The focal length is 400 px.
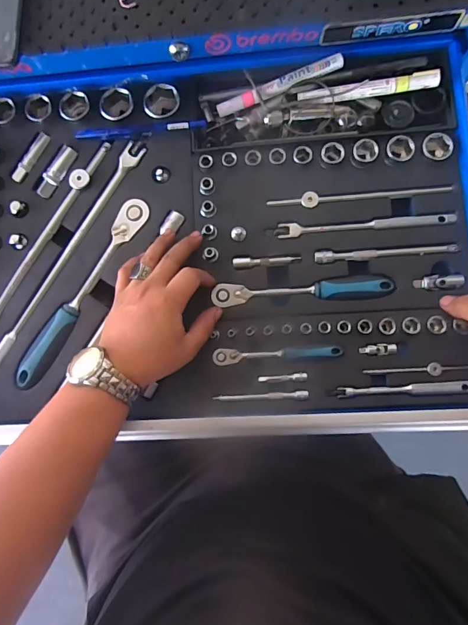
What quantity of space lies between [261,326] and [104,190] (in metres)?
0.237

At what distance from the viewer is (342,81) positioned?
17.68 inches

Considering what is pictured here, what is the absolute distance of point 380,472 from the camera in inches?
18.08

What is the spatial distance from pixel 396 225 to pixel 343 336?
0.134 metres

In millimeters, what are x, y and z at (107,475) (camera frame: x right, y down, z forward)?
(-146, 187, 456)

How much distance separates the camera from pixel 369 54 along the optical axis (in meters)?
0.435

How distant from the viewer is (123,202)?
0.448 metres

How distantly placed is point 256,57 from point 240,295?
254 mm

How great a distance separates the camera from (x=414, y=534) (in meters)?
0.412

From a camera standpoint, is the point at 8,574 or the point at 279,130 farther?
the point at 279,130

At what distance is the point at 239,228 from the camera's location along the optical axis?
0.437m

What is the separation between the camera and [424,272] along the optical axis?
43.0 centimetres

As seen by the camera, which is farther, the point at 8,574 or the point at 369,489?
the point at 369,489

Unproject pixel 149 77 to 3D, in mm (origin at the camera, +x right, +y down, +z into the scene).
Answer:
(-97, -267, 446)

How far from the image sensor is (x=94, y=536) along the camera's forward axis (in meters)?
0.449

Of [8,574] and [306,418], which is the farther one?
[306,418]

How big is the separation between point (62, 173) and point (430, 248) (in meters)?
0.418

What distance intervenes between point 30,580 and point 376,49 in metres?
0.604

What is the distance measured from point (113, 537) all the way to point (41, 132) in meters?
0.469

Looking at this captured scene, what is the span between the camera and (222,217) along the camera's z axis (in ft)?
1.451

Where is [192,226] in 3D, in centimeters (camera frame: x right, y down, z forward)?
(-4.7, -9.5, 43.9)
